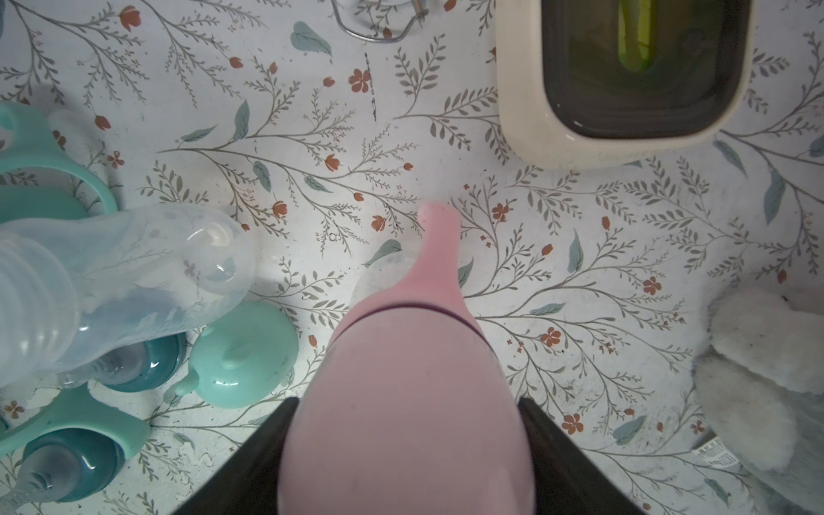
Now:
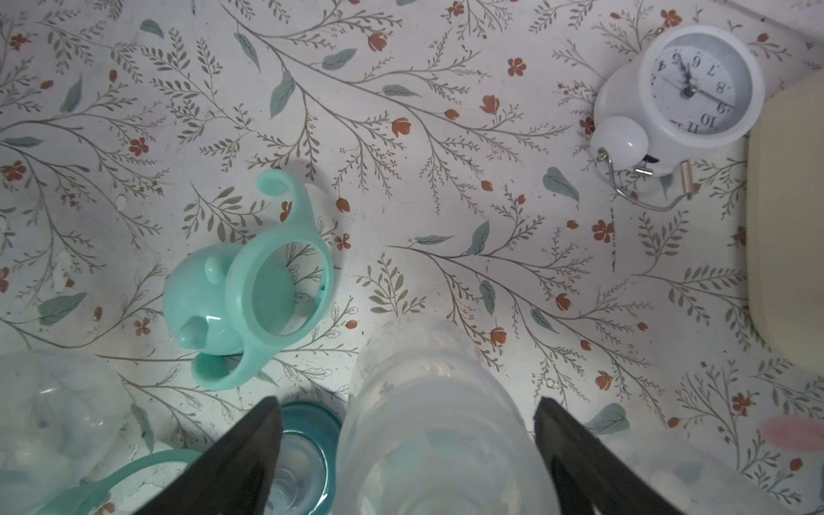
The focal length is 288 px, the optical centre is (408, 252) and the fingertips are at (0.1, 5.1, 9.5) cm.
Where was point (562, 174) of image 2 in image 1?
[309, 27]
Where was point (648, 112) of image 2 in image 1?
out of view
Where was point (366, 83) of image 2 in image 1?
out of view
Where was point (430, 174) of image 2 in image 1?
[176, 65]
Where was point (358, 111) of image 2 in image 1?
[79, 13]
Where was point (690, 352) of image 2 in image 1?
[453, 179]
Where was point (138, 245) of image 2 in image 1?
out of view
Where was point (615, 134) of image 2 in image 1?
out of view
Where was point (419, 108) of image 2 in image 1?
out of view
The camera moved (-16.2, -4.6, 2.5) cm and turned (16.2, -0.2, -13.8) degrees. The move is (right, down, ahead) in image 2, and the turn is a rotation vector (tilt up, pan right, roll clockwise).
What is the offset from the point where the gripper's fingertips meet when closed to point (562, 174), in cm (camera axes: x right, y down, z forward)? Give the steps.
Match in image 1: (309, 27)
Lens distortion: small
Corrected for the turn = (309, 27) rotated by (-16.2, 0.2, 13.8) degrees = (364, 123)
Shift in x = 364 − 562 = -198 px
Pixels from centre = 364 − 408 = -44 px
Depth = (focal length × move right − pixels from centre × move ahead) / shift = (288 × (-16.2) − (-44) × 2.5) / (-198) = (-4665.6 − (-110)) / (-198) = -4555.6 / (-198) = 23.0 cm
Right of the camera ≈ 12.3 cm
Down from the camera ≈ -5.8 cm
Offset = (right, down, depth) − fingertips = (12.3, -5.8, 23.0) − (0.1, 5.1, 9.5) = (12.2, -10.9, 13.5) cm
Between the fingers? no
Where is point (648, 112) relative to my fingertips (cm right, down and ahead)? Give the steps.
Match in image 1: out of view, so can't triangulate
Estimated depth ≈ 18.8 cm
Right of the camera ≈ 15.7 cm
Down from the camera ≈ -8.5 cm
Offset = (right, down, depth) − fingertips = (15.7, -8.5, 18.8) − (0.1, 5.1, 9.5) = (15.6, -13.6, 9.3) cm
Between the fingers? no
